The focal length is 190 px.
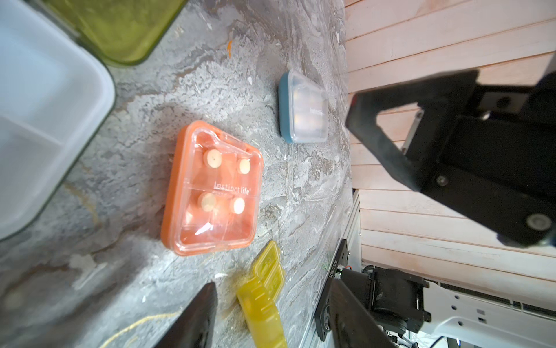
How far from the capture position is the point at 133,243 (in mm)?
97

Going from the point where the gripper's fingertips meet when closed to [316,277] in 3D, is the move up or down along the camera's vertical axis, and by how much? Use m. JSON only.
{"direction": "down", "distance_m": 0.105}

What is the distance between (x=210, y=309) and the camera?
0.083 metres

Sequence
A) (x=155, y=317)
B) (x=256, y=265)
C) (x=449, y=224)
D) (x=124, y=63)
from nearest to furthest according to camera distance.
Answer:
(x=124, y=63), (x=155, y=317), (x=256, y=265), (x=449, y=224)

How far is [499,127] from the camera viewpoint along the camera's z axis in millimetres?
94

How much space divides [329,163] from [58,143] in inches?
13.54

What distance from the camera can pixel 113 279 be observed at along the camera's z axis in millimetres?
90

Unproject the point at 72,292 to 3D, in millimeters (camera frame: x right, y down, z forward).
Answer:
(-81, 43, 79)

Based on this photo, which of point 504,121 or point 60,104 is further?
point 504,121

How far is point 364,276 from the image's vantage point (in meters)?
0.378

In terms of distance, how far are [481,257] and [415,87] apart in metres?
0.725

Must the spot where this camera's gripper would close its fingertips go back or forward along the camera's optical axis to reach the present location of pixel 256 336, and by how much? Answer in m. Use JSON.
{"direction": "forward", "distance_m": 0.050}

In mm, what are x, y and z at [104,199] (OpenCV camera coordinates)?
(-75, 9, 87)

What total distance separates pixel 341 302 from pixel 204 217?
0.079m

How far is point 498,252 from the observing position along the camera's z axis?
0.514m

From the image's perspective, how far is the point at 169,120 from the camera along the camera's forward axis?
0.109 meters

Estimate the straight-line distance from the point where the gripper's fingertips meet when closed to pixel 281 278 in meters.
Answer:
0.137

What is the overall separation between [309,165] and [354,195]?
1.264ft

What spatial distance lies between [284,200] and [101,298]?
0.168 metres

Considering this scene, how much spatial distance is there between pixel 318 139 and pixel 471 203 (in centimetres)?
16.5

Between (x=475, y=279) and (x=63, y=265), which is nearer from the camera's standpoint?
(x=63, y=265)

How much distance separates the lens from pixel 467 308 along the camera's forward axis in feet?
0.968

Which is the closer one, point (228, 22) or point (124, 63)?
point (124, 63)

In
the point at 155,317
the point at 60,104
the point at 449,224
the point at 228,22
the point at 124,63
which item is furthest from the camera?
the point at 449,224

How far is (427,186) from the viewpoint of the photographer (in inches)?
4.62

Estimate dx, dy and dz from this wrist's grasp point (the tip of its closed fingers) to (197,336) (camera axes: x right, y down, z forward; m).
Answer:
(-0.028, 0.004, -0.024)

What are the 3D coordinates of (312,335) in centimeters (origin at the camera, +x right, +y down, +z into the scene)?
(6.7, 24.6, 32.5)
